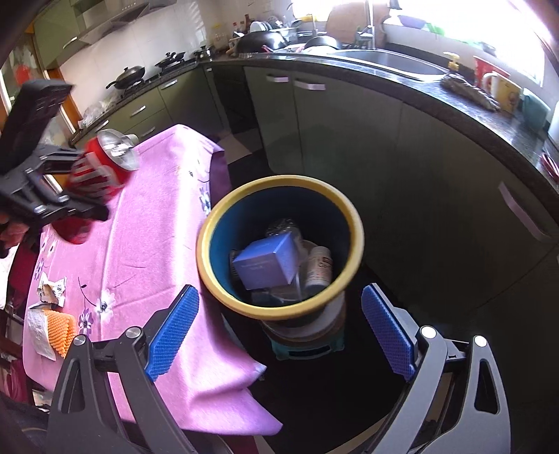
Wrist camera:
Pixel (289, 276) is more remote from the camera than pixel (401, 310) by 224 mm.
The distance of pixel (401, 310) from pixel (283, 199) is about 311 mm.
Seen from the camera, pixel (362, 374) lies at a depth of 629 mm.
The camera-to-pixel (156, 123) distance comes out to 1427 mm.
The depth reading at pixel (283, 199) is 374 mm.
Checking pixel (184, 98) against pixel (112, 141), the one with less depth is pixel (112, 141).
